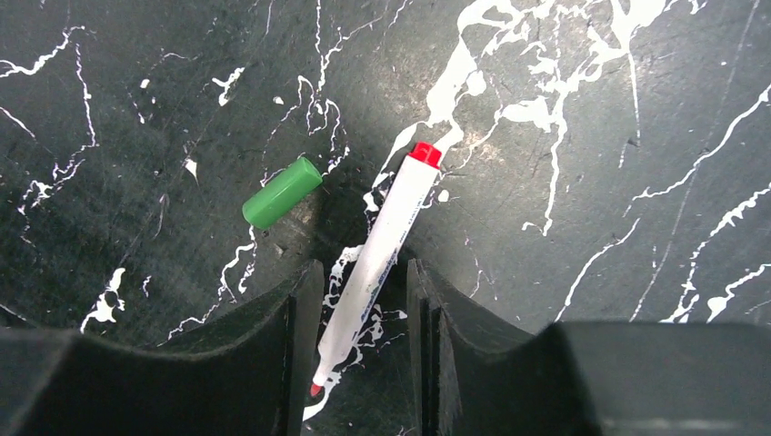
**If a crop box centered on the pen at [415, 176] were slid until it was centered on the cap at [274, 200], would it slide right or left?
[1] left [2] right**
1

**If I stand where the camera is, which way do I move my hand to go from the pen at [415, 176] to the cap at [274, 200], right or left?
[1] left [2] right**
1

